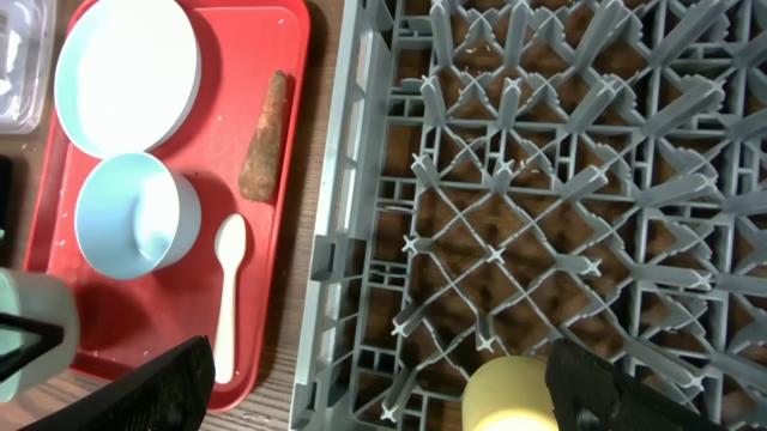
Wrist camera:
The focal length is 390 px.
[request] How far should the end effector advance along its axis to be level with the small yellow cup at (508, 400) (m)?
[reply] Approximately 0.073 meters.
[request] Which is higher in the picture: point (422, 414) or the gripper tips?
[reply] The gripper tips.
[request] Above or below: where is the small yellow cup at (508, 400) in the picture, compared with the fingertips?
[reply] Below.
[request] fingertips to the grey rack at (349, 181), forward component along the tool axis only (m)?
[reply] Approximately 0.196 meters.
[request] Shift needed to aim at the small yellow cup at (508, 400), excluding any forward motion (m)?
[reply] 0.068 meters right; 0.102 meters down.
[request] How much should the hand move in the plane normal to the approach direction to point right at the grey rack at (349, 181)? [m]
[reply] 0.023 meters left; 0.024 meters down.
